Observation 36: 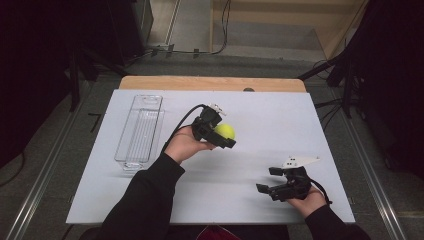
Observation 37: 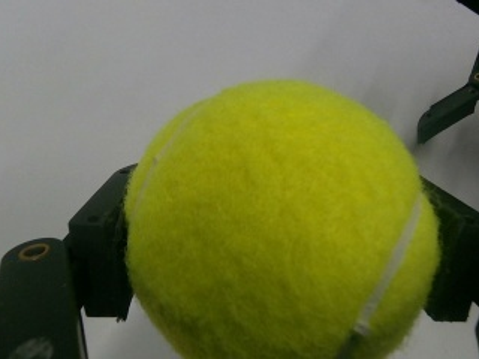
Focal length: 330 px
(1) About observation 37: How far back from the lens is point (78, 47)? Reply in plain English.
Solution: It's 205 millimeters away.
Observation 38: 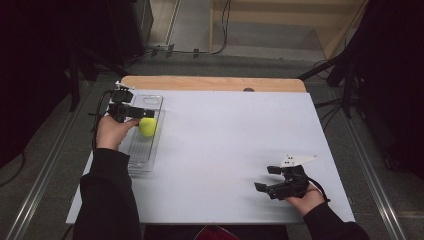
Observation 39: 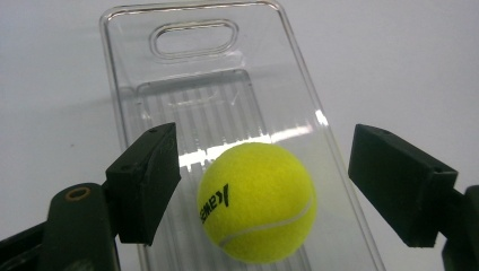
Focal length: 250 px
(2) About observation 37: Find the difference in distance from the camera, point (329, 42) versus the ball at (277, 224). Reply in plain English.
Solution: Something like 231 millimeters.
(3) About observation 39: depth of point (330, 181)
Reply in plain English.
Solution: The camera is 203 millimeters from point (330, 181).
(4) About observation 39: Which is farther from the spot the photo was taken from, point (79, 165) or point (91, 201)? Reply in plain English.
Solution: The more distant is point (79, 165).
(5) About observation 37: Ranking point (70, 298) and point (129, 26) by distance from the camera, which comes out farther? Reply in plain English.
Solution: I'd go with point (129, 26).
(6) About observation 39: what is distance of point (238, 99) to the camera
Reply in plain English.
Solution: 209 millimeters or so.
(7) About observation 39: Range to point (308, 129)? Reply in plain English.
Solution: I'd estimate 214 millimeters.
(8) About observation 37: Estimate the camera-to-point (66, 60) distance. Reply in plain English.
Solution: Its depth is about 199 millimeters.
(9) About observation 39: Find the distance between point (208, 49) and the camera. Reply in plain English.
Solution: About 202 millimeters.
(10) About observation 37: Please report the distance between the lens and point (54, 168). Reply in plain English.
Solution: Roughly 175 millimeters from the viewpoint.
